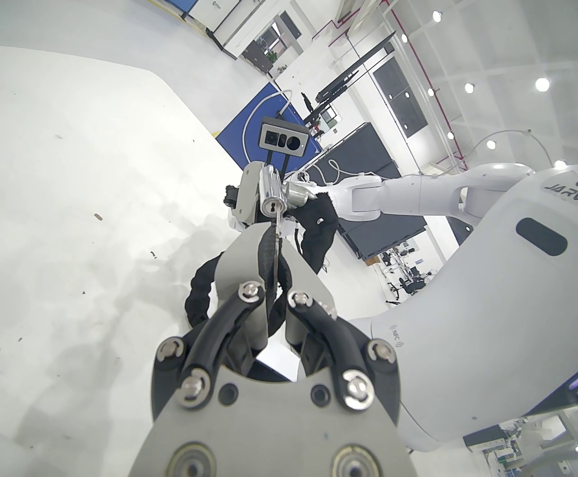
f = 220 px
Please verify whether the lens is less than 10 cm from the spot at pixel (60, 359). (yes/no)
no
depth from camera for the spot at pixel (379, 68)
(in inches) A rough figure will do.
184 in
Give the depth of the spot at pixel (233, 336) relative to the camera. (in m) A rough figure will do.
0.08 m
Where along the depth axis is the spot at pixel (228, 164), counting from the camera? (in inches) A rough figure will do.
27 in
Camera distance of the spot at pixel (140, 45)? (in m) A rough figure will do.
1.97 m
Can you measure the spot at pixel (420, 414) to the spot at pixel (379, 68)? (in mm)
6421 mm
